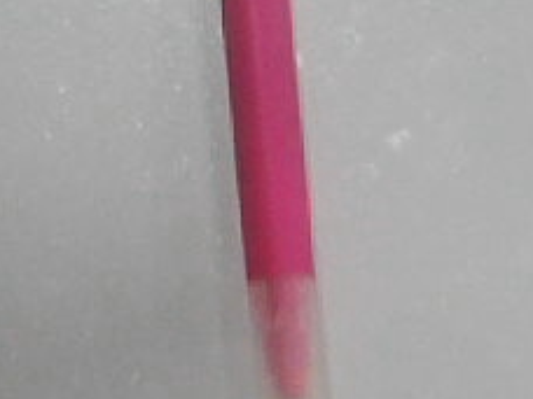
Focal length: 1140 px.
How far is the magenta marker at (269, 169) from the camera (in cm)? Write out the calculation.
True size ≈ 1.5 cm
Endpoints: (236, 172), (303, 166)
Apparent size = √((303 - 236)² + (172 - 166)²) = 67 px
Depth = focal length × true size / apparent size = 1140 × 1.5 / 67 = 25.5 cm
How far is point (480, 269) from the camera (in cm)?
26.1
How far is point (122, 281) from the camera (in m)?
0.26
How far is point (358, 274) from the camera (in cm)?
26.2
